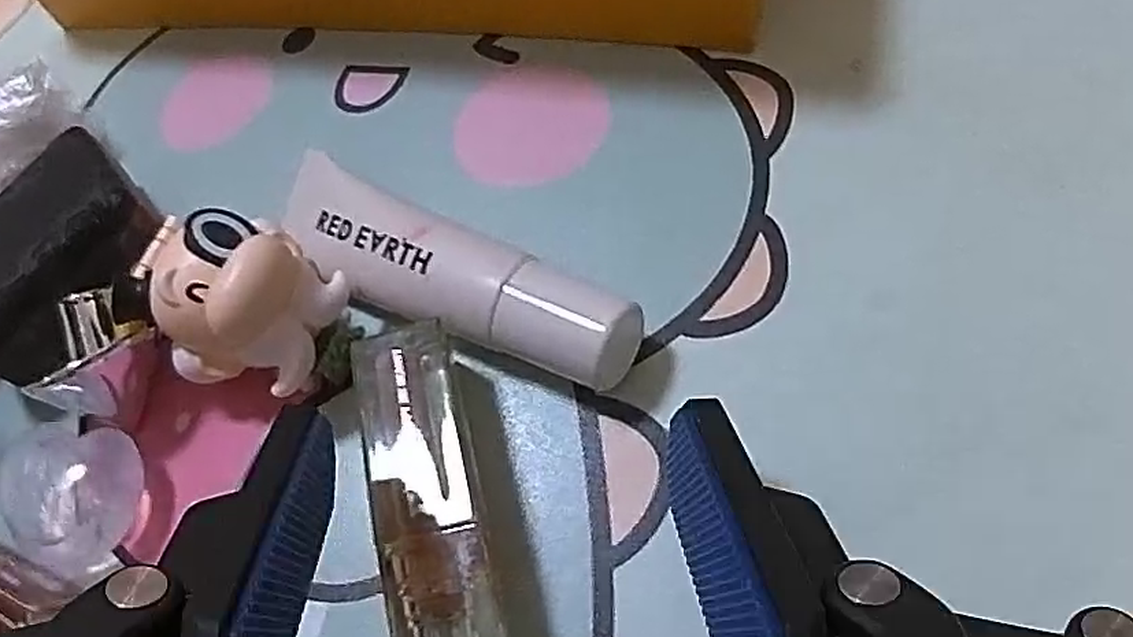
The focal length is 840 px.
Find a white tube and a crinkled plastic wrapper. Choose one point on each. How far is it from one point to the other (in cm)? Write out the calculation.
White tube: at (461, 269), depth ≈ 15.0 cm
Crinkled plastic wrapper: at (2, 125), depth ≈ 20.3 cm
Offset across the image ≈ 13.5 cm
Depth offset = 20.3 - 15.0 = 5.3 cm
Distance = √(offset across the image² + depth offset²) = √(13.5² + 5.3²) = 14.5 cm
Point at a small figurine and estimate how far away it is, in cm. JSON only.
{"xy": [241, 296], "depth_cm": 14.4}
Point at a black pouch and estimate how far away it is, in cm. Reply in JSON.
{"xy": [36, 255], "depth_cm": 17.0}
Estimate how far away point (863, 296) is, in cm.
14.4
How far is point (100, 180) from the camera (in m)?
0.178
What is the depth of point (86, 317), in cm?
16.1
